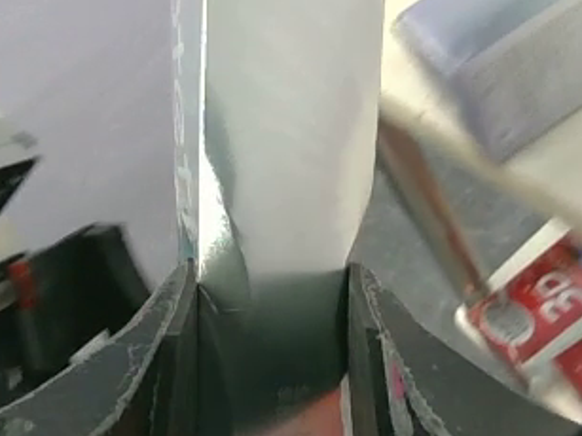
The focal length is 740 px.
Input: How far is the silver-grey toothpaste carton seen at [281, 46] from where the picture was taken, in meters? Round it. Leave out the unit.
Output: 0.12
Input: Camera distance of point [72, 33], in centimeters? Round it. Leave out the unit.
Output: 64
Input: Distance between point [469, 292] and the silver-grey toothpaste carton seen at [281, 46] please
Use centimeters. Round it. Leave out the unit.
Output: 40
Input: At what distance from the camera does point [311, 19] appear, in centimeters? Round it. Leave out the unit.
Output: 12
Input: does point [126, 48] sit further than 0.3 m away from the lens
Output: Yes
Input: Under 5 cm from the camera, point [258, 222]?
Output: No
